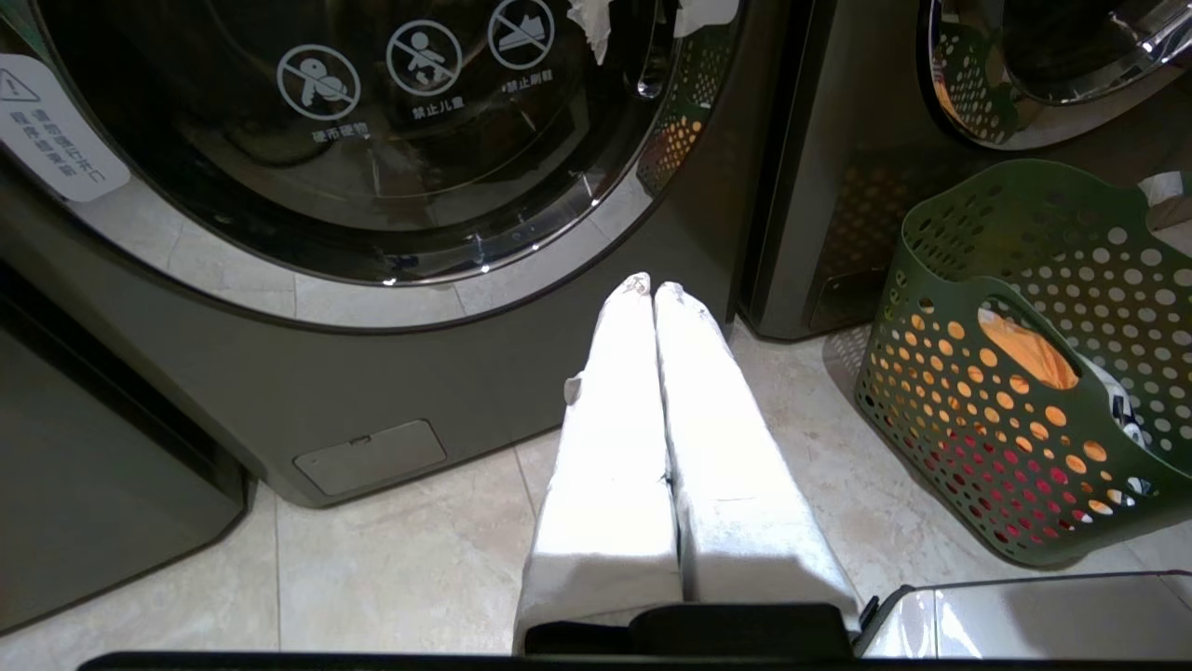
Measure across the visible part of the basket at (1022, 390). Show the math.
Real span: about 46.0 cm
Edge pixels: (1022, 159), (1022, 565)
Span in the image = 565 - 159 = 406 px
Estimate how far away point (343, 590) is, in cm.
72.7
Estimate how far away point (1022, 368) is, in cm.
54.7
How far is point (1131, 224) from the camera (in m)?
0.658
